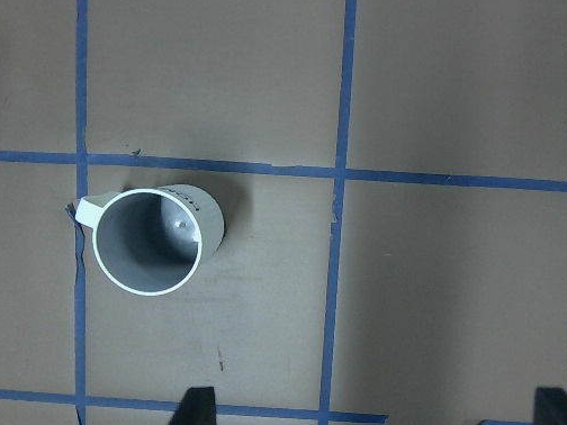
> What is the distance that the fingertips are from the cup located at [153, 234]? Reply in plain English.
Estimated at 37.9 cm.
